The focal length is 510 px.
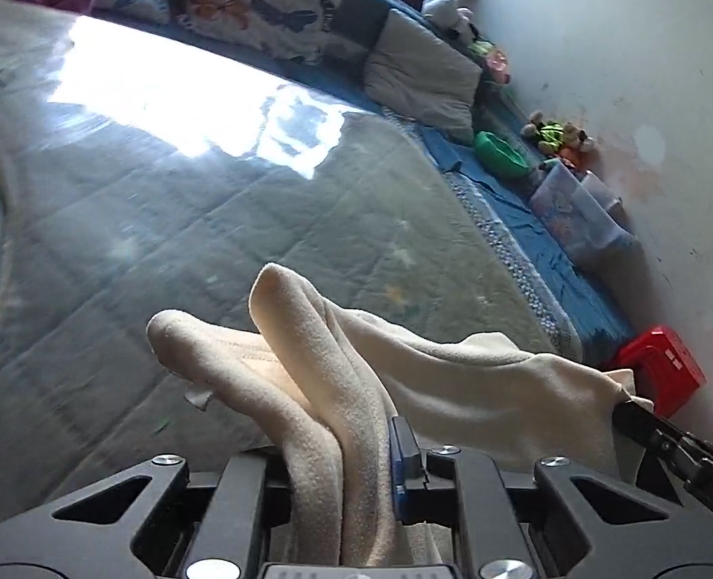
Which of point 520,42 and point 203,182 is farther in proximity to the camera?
point 520,42

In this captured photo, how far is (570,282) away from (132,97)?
1652 mm

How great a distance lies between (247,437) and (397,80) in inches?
80.14

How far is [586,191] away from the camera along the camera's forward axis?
184.6cm

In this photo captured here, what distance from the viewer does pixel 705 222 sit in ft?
5.48

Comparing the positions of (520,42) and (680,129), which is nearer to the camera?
(680,129)

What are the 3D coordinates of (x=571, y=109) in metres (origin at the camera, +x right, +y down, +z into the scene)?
(1.052, -0.891, 2.205)

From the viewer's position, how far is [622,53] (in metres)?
1.99

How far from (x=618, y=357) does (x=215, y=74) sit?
165.0 centimetres

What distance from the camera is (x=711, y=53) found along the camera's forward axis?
1619mm

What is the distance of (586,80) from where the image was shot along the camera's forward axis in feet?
7.02

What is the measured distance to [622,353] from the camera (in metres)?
1.61

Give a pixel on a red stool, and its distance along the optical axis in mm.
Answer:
(661, 365), 1503 mm

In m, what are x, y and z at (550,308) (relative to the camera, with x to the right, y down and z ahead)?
(0.592, 0.055, 1.459)

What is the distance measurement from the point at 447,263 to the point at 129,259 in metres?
0.31

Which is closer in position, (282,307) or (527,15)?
(282,307)

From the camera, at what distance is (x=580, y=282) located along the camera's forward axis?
179.9 cm

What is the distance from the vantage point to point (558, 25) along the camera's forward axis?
7.434 ft

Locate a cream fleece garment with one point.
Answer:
(458, 372)
